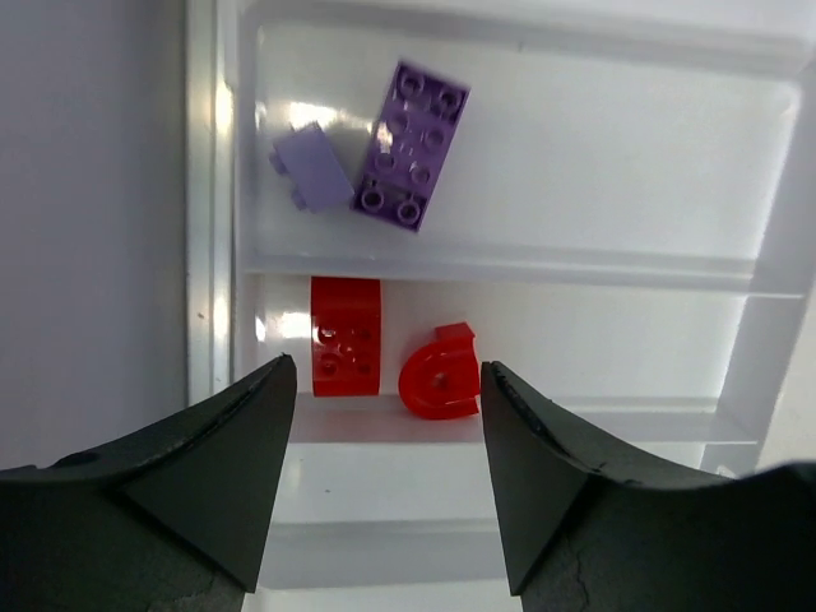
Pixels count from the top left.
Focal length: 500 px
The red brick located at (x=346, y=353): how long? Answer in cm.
It comes to about 5.6 centimetres.

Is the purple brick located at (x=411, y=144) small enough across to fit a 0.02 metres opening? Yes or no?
No.

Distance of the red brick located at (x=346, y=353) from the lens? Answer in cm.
Looks like 22.9 centimetres.

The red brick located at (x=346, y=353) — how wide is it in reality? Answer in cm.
Somewhere near 3.1 centimetres.

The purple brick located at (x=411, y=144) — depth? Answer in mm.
Roughly 204 millimetres.

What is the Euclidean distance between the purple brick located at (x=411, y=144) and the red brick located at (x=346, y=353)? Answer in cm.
Best guess: 9.6 centimetres.

